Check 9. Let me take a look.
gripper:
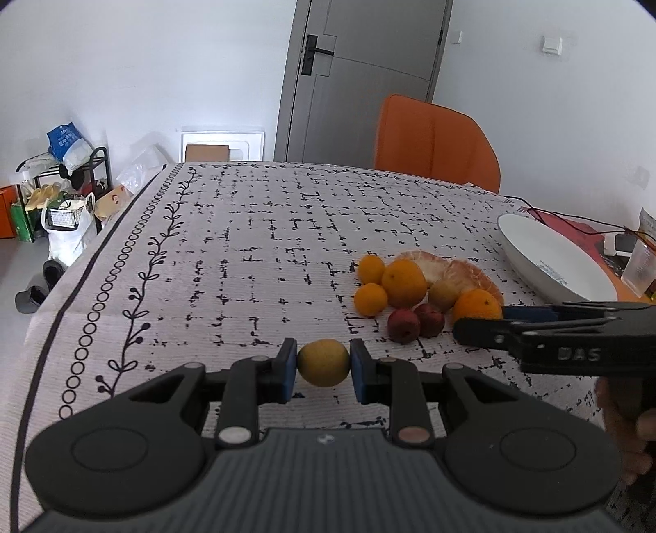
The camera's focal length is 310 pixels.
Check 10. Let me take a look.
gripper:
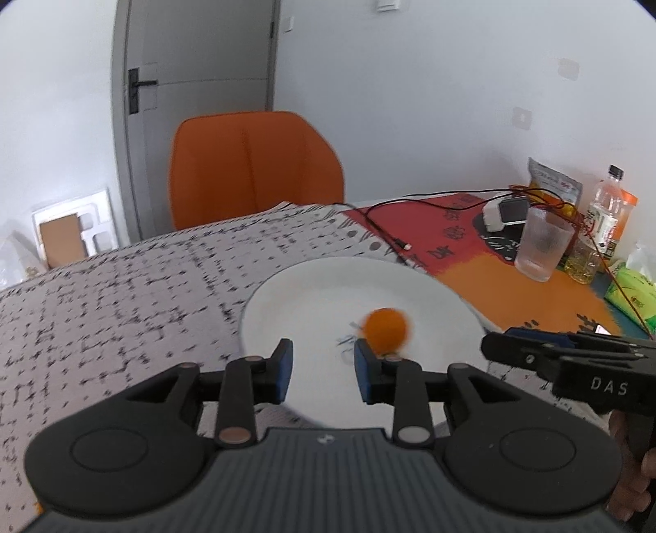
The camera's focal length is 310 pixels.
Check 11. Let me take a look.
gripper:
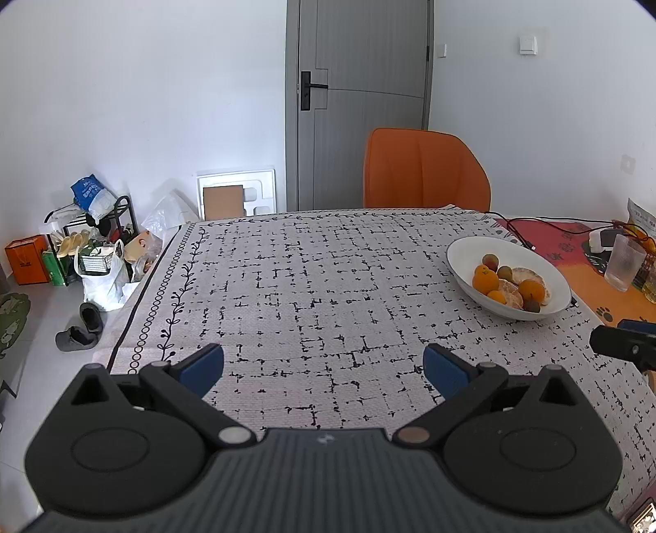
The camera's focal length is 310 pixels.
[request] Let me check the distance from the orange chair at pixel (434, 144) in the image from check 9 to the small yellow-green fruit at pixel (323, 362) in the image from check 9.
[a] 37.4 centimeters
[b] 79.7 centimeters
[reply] b
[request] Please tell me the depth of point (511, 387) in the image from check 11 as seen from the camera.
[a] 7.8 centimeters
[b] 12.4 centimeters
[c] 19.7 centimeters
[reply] a
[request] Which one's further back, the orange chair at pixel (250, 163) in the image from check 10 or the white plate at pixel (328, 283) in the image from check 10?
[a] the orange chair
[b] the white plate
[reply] a
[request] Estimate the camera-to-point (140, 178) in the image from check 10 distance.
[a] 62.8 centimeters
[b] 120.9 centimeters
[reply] b
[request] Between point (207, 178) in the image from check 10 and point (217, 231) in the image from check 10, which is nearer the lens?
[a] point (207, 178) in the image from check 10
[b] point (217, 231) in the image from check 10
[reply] b
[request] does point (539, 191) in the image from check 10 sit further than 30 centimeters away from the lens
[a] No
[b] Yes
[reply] b
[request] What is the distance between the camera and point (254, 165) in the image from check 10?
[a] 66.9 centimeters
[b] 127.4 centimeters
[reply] a
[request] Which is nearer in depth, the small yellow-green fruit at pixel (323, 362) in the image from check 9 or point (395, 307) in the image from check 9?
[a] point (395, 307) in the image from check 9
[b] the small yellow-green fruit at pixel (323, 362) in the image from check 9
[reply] b
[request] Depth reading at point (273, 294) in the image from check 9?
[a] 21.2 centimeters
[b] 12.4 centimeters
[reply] a
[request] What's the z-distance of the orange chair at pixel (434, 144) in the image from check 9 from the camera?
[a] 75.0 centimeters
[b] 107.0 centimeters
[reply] a
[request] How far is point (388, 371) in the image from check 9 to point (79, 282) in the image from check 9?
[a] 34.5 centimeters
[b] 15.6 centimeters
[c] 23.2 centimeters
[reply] c
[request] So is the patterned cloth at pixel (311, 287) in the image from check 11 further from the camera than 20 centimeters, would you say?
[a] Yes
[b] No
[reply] a
